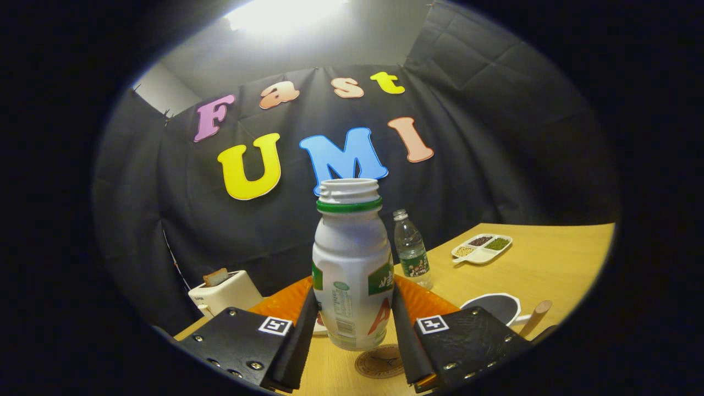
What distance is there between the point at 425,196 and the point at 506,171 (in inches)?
21.45

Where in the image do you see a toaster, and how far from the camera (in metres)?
(225, 289), 0.252 metres

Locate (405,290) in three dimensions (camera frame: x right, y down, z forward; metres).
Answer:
(0.033, 0.068, 0.110)

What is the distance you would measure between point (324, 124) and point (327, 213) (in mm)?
774

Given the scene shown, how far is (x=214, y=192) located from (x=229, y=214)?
0.137 metres

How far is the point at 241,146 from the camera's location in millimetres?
634

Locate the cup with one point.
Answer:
(495, 308)

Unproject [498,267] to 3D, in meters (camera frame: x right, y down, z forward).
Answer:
(0.301, 0.152, 0.275)

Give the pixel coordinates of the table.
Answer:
(550, 269)

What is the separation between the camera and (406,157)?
79.5 cm

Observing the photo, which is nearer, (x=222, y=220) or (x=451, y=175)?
(x=222, y=220)

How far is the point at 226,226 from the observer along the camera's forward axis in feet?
1.919

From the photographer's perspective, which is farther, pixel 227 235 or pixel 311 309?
pixel 227 235

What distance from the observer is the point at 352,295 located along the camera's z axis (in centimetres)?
9.4

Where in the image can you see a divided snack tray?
(482, 247)

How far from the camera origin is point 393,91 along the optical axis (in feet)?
2.743

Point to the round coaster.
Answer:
[380,361]

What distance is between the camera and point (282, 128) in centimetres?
68.5

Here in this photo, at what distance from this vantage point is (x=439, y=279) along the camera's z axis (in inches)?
13.59

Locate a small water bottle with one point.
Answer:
(412, 250)

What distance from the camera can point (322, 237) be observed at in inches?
3.90

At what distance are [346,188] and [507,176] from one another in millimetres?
1066

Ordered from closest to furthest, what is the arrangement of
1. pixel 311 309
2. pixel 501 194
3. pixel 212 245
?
pixel 311 309 < pixel 212 245 < pixel 501 194
